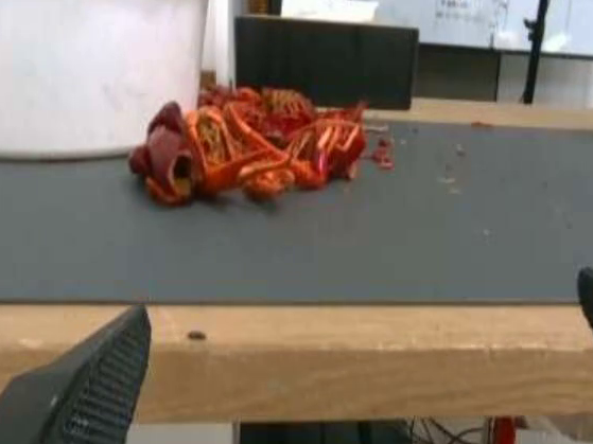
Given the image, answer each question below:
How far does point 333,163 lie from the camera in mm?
325

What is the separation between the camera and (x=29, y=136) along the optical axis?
33.1cm

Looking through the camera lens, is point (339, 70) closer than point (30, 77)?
No

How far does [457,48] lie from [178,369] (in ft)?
8.524

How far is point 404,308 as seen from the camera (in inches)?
7.40

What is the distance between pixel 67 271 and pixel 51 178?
127mm

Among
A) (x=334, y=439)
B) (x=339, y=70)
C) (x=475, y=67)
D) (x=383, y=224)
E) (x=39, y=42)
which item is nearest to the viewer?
(x=383, y=224)

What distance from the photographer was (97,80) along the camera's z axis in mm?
333

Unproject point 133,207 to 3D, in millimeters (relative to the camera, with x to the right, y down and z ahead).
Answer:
(-84, -5, 269)

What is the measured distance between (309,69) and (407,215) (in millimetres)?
390

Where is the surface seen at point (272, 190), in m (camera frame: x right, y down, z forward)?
(-0.012, -0.012, 0.271)

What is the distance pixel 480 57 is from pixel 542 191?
2.657 metres

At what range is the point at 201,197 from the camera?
0.286 metres

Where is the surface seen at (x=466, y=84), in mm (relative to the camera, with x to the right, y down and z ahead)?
(927, -561, 2795)

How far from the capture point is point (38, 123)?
1.080ft

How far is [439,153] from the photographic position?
0.431m

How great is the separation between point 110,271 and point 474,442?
1401mm

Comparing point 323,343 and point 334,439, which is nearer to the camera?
point 323,343

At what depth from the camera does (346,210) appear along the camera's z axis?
0.279m

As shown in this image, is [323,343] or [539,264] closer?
[323,343]

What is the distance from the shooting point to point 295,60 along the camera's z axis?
635 mm

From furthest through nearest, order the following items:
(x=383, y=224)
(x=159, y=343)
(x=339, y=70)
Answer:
(x=339, y=70)
(x=383, y=224)
(x=159, y=343)

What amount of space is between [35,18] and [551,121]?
58.5cm
